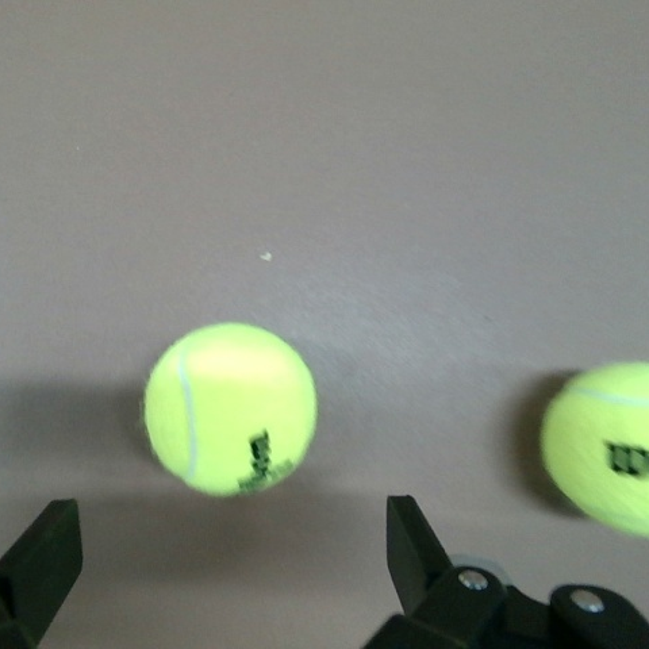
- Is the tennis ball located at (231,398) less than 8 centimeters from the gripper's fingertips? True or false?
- true
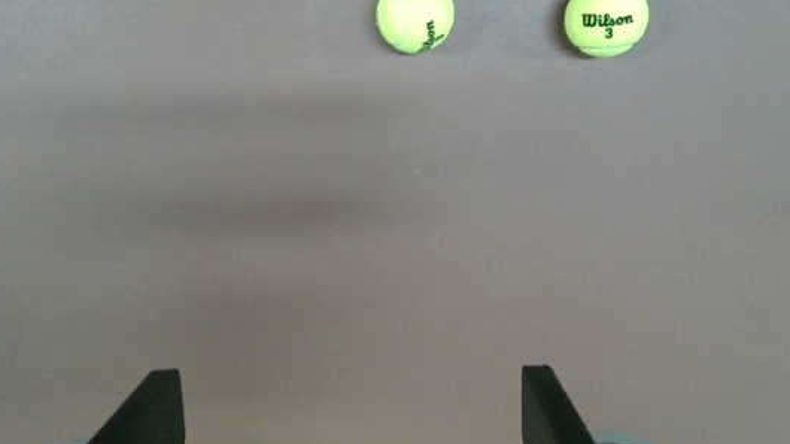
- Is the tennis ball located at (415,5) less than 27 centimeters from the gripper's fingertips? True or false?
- false
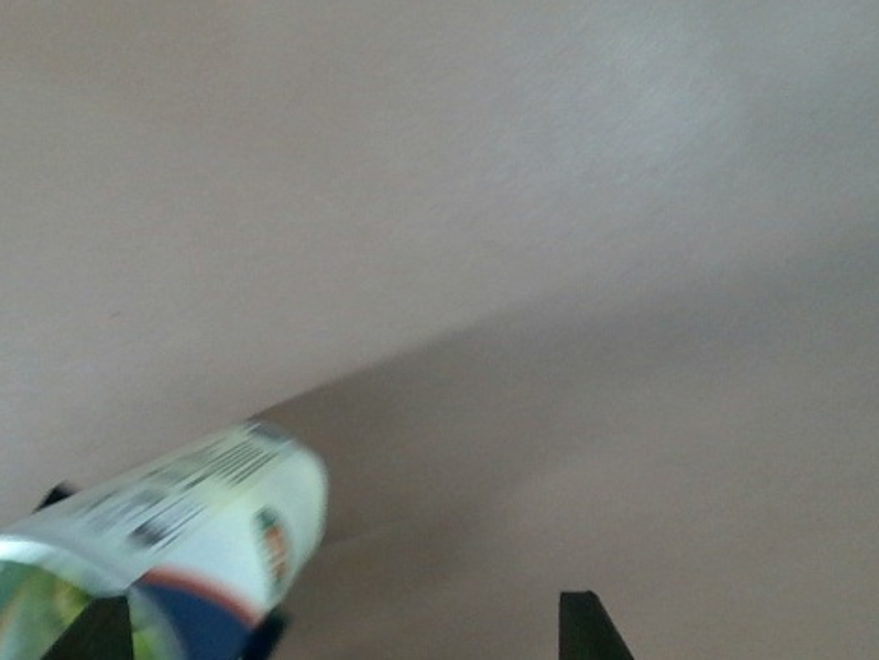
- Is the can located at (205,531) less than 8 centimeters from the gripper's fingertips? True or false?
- true
